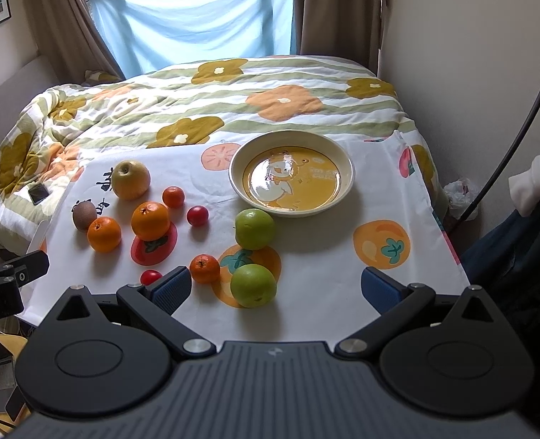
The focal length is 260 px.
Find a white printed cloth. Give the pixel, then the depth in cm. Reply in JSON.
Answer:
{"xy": [317, 258], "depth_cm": 35.4}

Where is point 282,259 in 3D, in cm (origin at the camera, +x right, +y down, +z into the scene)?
(1.6, 5.3, 35.6)

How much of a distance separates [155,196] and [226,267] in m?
0.20

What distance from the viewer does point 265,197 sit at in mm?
415

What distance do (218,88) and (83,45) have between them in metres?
1.18

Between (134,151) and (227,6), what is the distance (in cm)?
131.8

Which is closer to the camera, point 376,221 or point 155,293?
point 155,293

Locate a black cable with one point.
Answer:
[502, 165]

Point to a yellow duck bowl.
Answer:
(292,205)

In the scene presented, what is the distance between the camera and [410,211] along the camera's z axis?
14.83 inches

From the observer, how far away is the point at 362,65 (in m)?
1.35

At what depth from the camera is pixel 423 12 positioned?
28.81 inches

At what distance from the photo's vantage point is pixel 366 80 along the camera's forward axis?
1042 millimetres

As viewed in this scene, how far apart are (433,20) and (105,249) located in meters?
1.30

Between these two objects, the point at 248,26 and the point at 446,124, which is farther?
the point at 248,26

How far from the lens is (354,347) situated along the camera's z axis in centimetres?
5.8

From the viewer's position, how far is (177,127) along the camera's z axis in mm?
890

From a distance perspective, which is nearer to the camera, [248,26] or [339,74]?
[339,74]

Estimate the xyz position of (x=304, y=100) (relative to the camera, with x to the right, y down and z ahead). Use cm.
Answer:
(13.3, -46.1, 95.0)

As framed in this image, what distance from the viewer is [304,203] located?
1.327 feet
